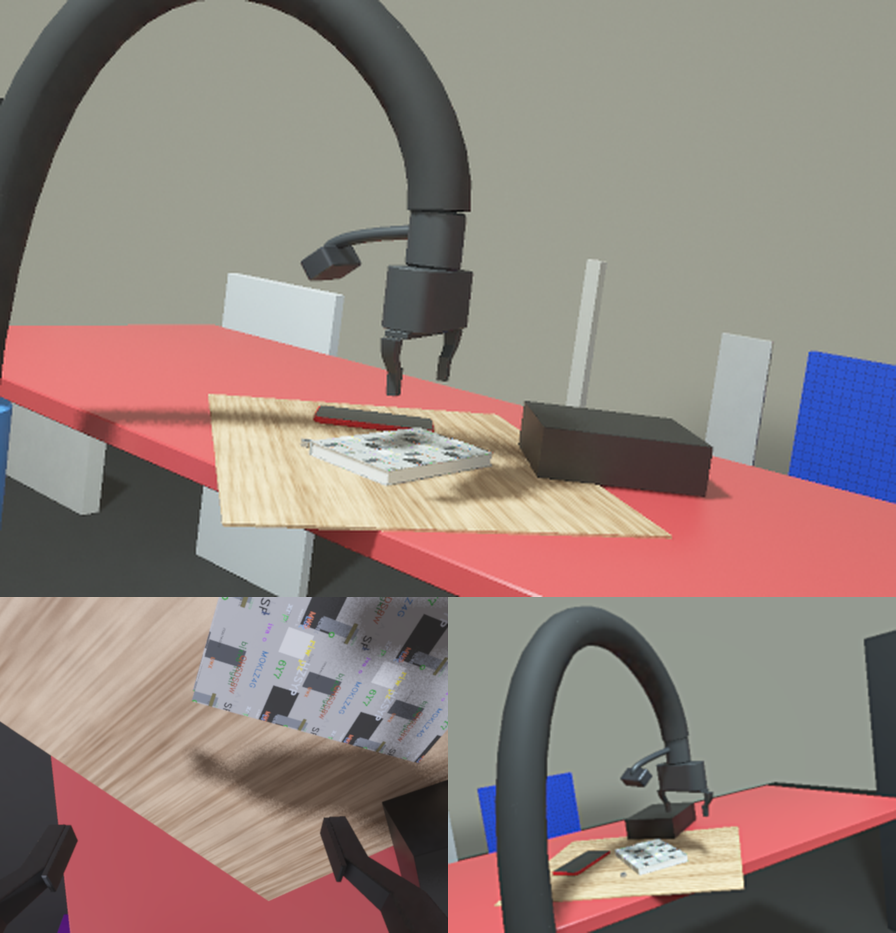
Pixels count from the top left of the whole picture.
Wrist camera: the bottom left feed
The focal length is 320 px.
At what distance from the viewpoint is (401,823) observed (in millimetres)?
258

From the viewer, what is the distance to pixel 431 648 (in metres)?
0.183

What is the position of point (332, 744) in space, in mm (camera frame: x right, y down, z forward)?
(82, -15, 241)

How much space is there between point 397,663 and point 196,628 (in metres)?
0.119

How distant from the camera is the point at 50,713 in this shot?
21.9cm

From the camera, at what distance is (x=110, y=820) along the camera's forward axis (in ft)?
0.949

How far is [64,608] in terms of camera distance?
17.9 cm

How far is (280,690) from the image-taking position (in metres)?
0.196

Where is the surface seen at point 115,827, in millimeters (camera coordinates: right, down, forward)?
(-99, 57, 295)

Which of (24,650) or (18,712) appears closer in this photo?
(24,650)

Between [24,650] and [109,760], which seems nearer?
[24,650]

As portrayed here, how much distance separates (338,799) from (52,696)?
23.4cm

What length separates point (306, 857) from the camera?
1.075 ft

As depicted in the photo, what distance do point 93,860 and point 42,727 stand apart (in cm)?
15.7

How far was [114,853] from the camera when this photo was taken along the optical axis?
0.318 m

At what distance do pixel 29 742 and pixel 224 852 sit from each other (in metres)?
1.298
